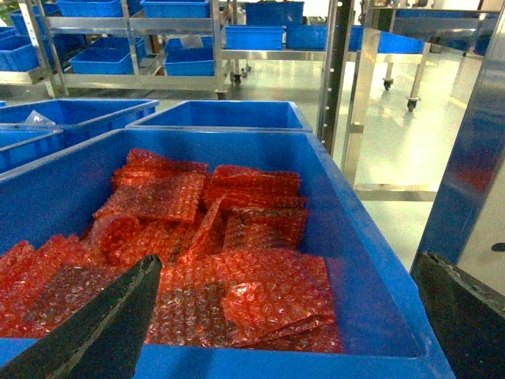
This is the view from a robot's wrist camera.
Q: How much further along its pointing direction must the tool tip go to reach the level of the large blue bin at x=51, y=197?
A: Around 24.1 cm forward.
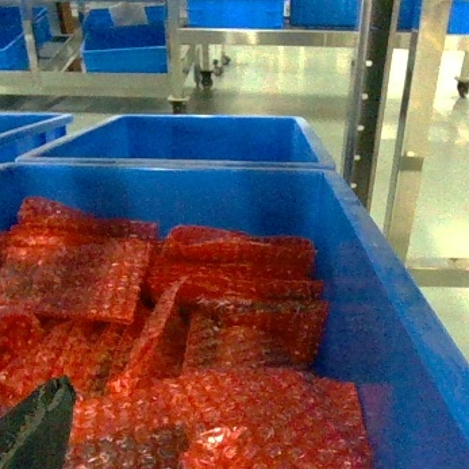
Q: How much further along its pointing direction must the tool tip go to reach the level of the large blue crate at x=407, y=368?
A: Around 10.4 cm forward.
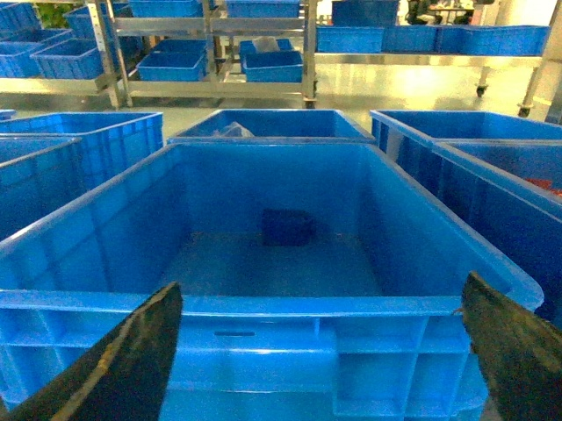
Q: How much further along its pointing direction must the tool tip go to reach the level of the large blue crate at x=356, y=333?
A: Around 5.0 cm forward.
